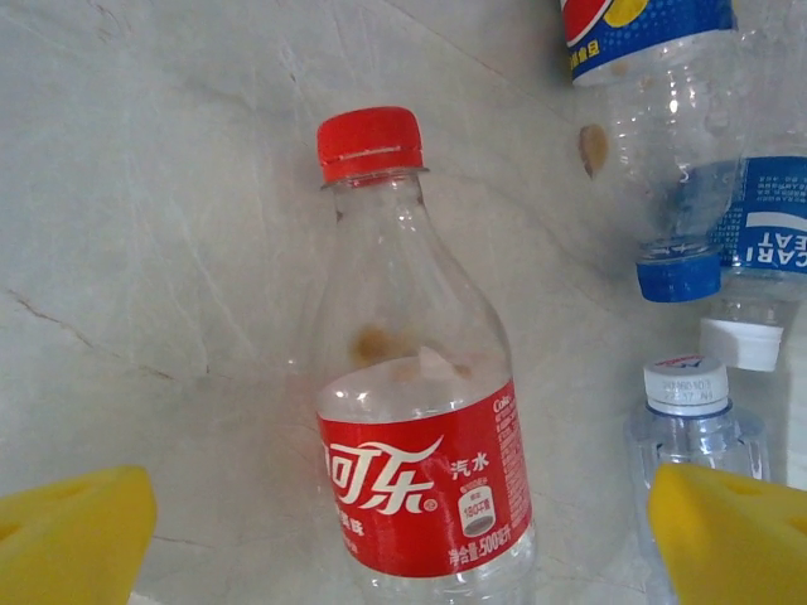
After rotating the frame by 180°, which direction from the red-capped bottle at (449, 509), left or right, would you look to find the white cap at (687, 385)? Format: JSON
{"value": "left"}

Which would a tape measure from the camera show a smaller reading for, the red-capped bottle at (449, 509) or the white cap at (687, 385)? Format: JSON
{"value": "the red-capped bottle"}

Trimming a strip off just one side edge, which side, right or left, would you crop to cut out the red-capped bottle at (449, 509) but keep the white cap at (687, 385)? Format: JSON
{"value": "left"}

